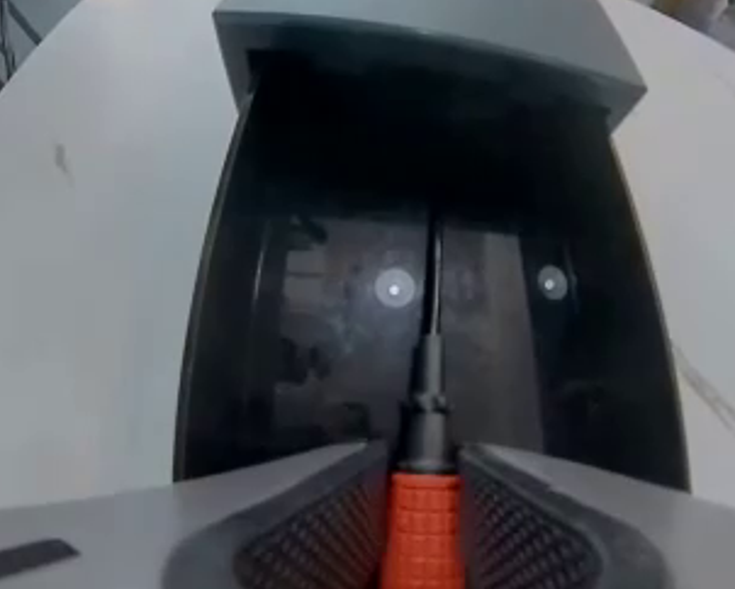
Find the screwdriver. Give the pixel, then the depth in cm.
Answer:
(422, 546), 9.1 cm

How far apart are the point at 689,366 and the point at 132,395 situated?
9.48 inches

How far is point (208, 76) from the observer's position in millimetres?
180

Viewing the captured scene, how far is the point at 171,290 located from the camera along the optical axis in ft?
0.459

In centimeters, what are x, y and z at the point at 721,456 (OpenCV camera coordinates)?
(16.6, 8.5, 12.1)

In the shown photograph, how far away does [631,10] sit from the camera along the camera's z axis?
10.02 inches

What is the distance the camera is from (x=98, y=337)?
132mm

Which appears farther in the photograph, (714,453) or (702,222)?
(702,222)

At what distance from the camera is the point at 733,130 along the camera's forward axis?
20.2 centimetres

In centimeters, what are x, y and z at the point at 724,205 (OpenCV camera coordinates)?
(23.7, -5.6, 17.1)

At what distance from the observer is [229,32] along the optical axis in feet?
0.329

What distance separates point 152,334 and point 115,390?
2.5 centimetres

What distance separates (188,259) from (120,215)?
4.3 centimetres

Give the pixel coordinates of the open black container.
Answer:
(300,298)

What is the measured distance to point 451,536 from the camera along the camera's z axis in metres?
0.090

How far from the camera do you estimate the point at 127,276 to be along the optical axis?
141 mm

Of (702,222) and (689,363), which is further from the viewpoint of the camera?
(702,222)

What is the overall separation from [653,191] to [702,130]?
116 mm
